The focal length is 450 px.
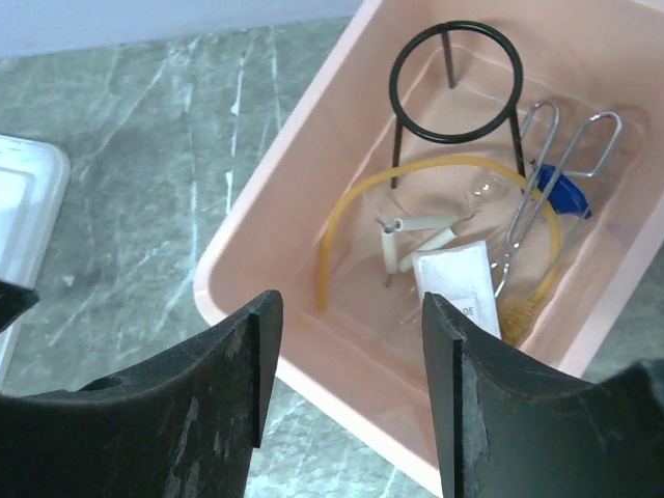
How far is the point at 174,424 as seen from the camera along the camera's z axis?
2.78 inches

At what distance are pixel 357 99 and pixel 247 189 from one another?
0.10m

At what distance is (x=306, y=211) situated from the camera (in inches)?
13.15

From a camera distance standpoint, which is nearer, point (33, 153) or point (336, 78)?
point (336, 78)

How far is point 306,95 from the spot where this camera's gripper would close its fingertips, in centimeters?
17.4

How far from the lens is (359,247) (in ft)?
1.28

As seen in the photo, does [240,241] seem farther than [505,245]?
No

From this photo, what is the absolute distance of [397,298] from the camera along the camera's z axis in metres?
0.39

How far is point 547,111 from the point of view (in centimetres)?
35.6

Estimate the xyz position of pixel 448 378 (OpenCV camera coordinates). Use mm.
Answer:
(25, 28, 95)

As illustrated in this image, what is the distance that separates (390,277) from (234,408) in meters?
0.30

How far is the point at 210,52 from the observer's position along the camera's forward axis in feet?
1.61

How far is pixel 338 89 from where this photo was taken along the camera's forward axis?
0.29m

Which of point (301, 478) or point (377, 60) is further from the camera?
point (301, 478)

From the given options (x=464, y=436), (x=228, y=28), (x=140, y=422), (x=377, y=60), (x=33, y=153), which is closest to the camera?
(x=140, y=422)

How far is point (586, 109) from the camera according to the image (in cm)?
33.0

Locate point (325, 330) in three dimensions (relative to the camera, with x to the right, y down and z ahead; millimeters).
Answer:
(-5, 65, 364)

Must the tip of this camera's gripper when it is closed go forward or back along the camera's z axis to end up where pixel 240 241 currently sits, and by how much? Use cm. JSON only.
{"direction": "forward", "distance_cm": 13.8}

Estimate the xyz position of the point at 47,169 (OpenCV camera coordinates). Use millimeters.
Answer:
(-310, -87, 514)

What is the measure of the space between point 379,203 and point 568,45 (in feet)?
0.61

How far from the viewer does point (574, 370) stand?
211 millimetres

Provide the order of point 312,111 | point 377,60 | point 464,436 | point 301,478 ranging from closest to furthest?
point 464,436 → point 312,111 → point 377,60 → point 301,478

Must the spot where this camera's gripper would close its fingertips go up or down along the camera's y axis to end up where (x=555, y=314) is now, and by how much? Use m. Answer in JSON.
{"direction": "down", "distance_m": 0.030}

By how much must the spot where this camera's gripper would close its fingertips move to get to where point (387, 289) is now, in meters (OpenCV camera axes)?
(0.042, 0.017, 0.239)

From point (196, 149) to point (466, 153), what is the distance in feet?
0.89

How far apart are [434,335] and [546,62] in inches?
11.27

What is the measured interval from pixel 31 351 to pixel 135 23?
14.32 inches
